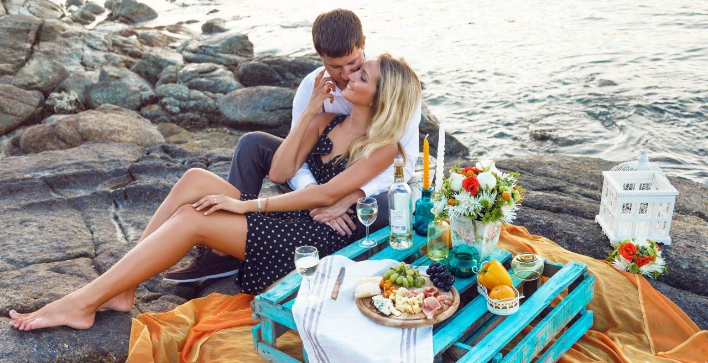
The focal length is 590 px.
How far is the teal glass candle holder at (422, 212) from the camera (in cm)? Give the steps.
Opposite edges: (424, 189), (423, 236)
True size across the line of sight ≈ 29.7 cm
Size in pixels = √((424 − 423)² + (236 − 189)²) = 47 px
Depth = focal length × true size ÷ size in pixels = 590 × 29.7 ÷ 47 = 372.8 cm
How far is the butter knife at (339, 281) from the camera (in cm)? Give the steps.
Opposite edges: (343, 266), (332, 299)
True size across the line of sight ≈ 18.4 cm
Size in pixels = √((343 − 332)² + (299 − 266)²) = 35 px
Depth = focal length × true size ÷ size in pixels = 590 × 18.4 ÷ 35 = 310.2 cm
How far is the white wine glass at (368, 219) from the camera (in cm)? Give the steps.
Opposite edges: (367, 197), (367, 248)
True size across the line of sight ≈ 30.5 cm
Size in pixels = 248 − 197 = 51 px
Depth = focal length × true size ÷ size in pixels = 590 × 30.5 ÷ 51 = 352.8 cm
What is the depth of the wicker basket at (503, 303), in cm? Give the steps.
Opposite edges: (478, 290), (523, 296)
True size across the line of sight ≈ 22.6 cm
Size in pixels = √((523 − 478)² + (296 − 290)²) = 45 px
Depth = focal length × true size ÷ size in pixels = 590 × 22.6 ÷ 45 = 296.3 cm
